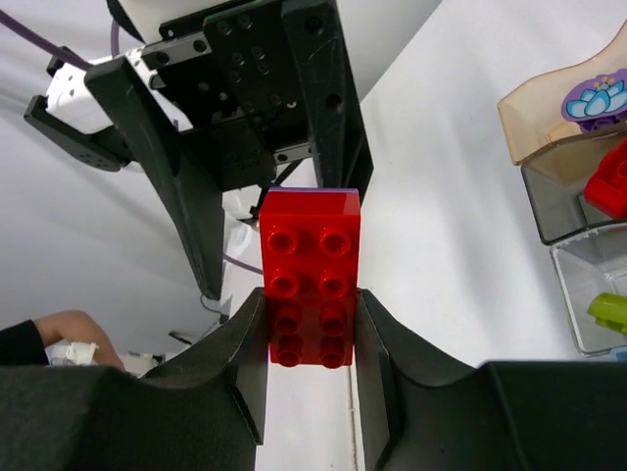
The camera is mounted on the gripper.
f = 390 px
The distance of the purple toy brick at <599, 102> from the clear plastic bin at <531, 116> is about 5.4 centimetres.
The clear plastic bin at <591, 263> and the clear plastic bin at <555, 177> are 7.7 centimetres apart.
